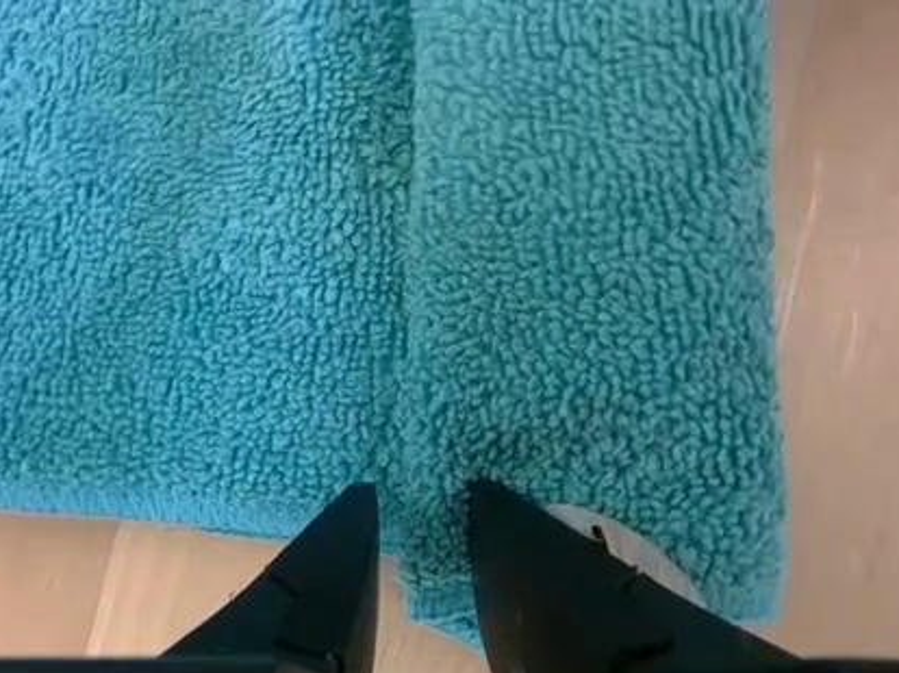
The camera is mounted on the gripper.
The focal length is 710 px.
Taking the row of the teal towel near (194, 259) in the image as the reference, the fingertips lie below it.
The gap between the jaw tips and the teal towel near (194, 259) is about 6 centimeters.
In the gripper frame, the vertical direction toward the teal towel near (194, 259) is up.
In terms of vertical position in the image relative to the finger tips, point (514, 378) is further up.
